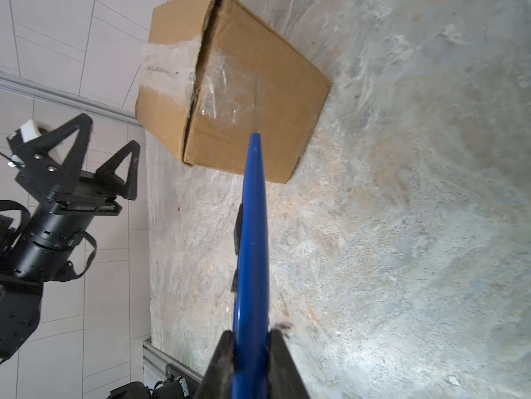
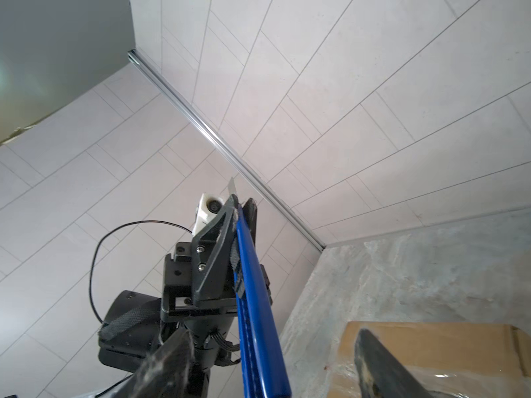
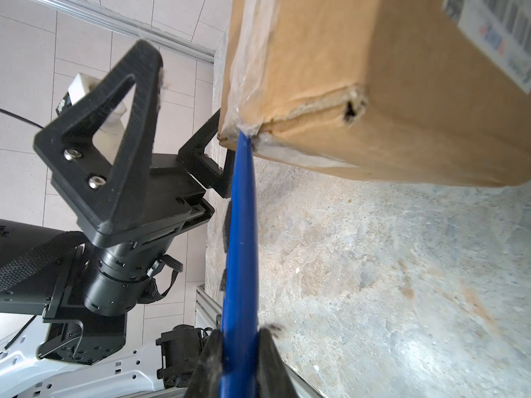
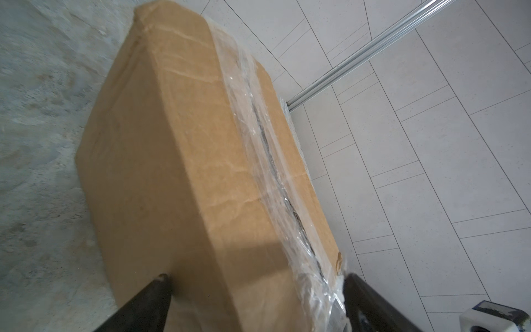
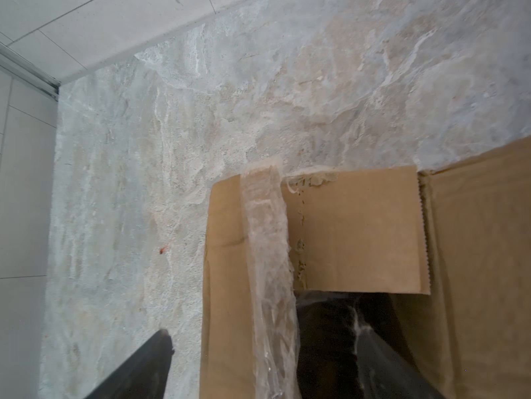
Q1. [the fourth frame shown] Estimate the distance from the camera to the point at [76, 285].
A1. Roughly 148mm from the viewpoint.

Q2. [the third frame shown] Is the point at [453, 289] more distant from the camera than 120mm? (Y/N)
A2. Y.

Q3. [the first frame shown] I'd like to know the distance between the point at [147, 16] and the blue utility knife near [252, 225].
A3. Somewhere around 645mm.

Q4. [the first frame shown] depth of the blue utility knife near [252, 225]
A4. I'd say 97mm.

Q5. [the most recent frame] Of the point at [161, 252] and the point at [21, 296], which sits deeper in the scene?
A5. That would be the point at [21, 296].

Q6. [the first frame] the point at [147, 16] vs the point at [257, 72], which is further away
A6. The point at [147, 16] lies farther out.

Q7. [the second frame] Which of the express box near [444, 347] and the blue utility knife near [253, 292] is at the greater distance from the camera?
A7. The express box, I'd say.

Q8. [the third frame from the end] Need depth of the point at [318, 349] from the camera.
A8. I'd estimate 272mm.

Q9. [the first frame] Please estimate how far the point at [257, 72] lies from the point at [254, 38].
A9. 24mm or so.

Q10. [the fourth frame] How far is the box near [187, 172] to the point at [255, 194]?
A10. 38mm or so.

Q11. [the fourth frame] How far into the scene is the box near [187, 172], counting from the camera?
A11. Looks like 78mm.

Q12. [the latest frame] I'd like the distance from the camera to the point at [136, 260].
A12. That's 340mm.

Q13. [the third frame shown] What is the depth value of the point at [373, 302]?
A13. Somewhere near 227mm.

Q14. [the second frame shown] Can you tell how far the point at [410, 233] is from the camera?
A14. Close to 569mm.

